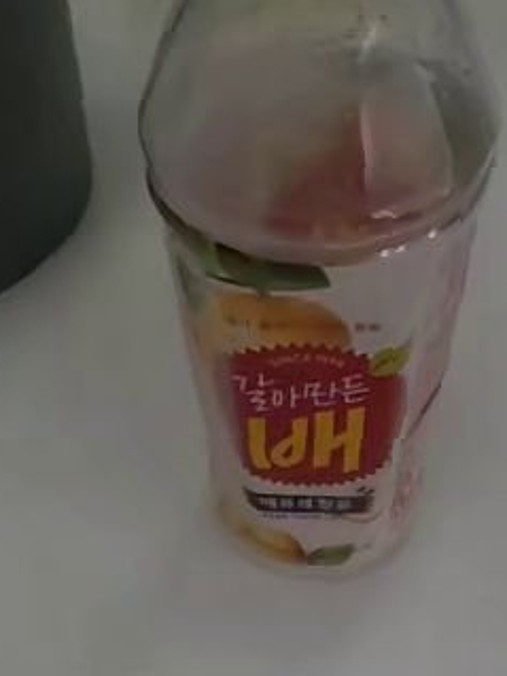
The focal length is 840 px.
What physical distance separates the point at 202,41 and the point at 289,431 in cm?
8.9

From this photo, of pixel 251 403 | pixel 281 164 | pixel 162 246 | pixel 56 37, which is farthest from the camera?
pixel 162 246

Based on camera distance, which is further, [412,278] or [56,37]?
[56,37]

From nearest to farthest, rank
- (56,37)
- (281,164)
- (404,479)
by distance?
1. (281,164)
2. (404,479)
3. (56,37)

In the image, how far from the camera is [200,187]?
0.487 feet

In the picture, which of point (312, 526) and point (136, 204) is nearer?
point (312, 526)

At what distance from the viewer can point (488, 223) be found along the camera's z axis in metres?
0.350

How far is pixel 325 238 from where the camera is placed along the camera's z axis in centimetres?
14.5

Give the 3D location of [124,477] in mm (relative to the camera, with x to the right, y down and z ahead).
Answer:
(-45, 49, 287)

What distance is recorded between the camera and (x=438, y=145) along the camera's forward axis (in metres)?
0.143

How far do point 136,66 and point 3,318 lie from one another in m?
0.165

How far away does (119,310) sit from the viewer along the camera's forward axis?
33.5 cm

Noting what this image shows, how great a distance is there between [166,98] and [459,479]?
0.575ft

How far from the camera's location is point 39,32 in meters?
0.297

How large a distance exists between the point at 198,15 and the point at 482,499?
0.186 meters

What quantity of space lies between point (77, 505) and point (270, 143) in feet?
0.586

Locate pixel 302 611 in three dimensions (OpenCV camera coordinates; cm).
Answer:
(1.5, 8.5, 25.2)

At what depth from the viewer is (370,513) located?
226 millimetres

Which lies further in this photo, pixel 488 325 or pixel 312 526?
pixel 488 325

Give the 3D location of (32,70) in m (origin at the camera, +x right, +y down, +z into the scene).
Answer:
(-0.075, -0.090, 0.299)

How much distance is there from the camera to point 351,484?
212 millimetres

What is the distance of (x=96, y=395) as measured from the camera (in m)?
0.310

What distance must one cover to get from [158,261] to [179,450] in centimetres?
9.2
